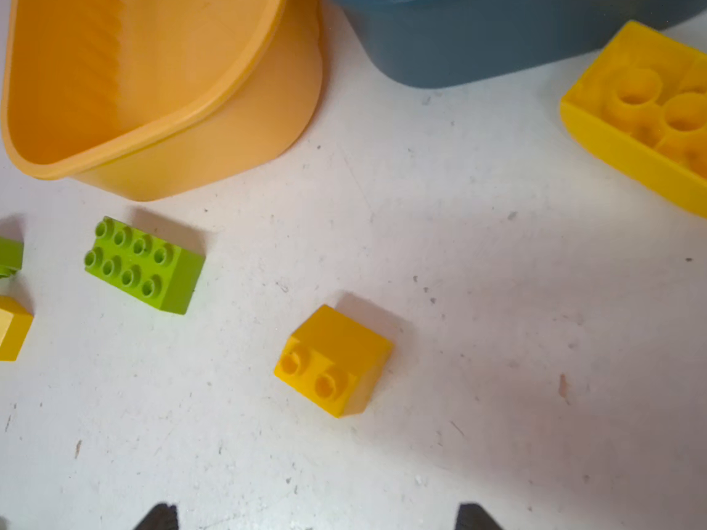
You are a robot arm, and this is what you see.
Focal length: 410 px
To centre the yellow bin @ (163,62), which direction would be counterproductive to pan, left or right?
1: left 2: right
2
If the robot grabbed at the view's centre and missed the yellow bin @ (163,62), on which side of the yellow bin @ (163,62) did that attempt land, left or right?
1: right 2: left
1
